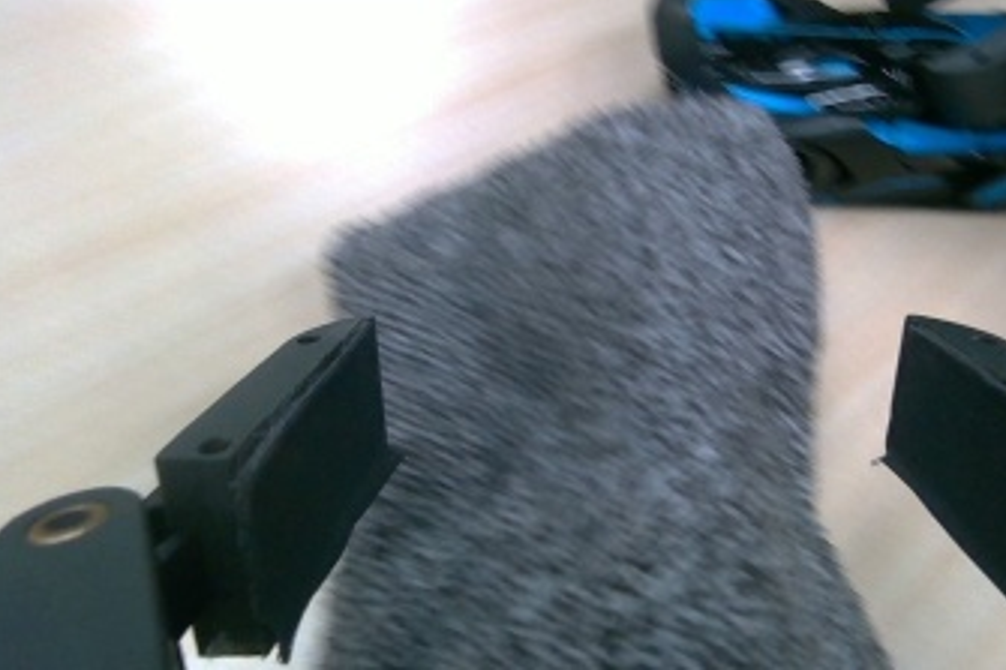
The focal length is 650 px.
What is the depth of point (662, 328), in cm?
11.4
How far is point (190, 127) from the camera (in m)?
0.178
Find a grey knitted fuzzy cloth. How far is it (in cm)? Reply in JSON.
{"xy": [590, 536], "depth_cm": 10.0}
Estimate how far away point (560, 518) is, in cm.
10.4
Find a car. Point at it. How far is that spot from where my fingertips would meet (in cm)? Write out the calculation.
Where the fingertips would meet: pixel (629, 353), depth ≈ 11.4 cm
Car: pixel (809, 61), depth ≈ 17.8 cm
Ahead = object depth - fingertip depth = 17.8 - 11.4 = 6.4 cm
Right of the fingertips ≈ 5.5 cm
Down from the fingertips ≈ -7.5 cm
Total distance = sqrt(ahead^2 + right^2 + down^2) = sqrt(6.4^2 + 5.5^2 + (-7.5)^2) = 11.3 cm
